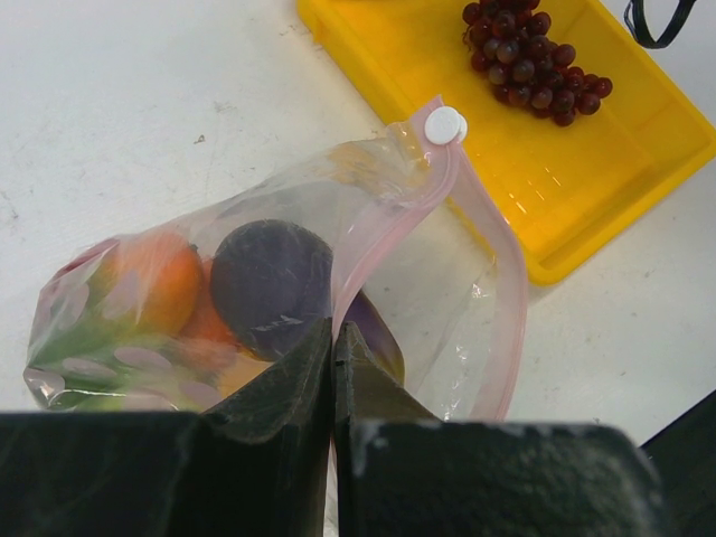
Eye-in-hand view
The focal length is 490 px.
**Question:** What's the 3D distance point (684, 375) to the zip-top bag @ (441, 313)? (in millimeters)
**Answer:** Close to 233 millimeters.

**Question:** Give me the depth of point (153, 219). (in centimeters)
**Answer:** About 40.2 centimeters.

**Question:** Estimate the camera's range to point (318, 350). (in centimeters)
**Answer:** Estimated at 11.3 centimeters.

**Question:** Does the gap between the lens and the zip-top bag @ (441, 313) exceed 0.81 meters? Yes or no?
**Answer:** no

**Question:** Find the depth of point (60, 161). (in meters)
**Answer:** Estimated at 0.403 meters.

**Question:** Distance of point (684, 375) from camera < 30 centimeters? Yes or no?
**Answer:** no

